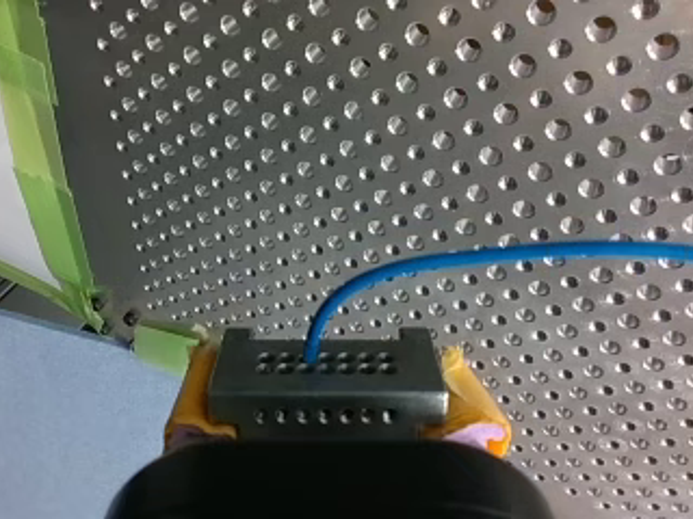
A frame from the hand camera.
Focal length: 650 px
For the spot at (206, 217) and the spot at (497, 284), how much farther from the camera is the first?
[a] 6mm
[b] 59mm
[c] 27mm
[d] 13mm
[b]
Using depth, how far is the spot at (620, 206) from the spot at (111, 236)?
[a] 305mm
[b] 87mm
[c] 163mm
[a]
Would you say the spot at (403, 234) lies more than 100mm from where the camera is?
[a] No
[b] Yes
[b]
is the spot at (111, 236) closer than 700mm to the camera
[a] No
[b] Yes
[b]
I want to know how far the spot at (561, 184) is from the camera.
[a] 492mm
[b] 1701mm
[c] 265mm
[d] 915mm
[c]
From the camera's point of view, is the spot at (668, 381) or the spot at (620, 206) farther away?
[a] the spot at (620, 206)
[b] the spot at (668, 381)
[b]
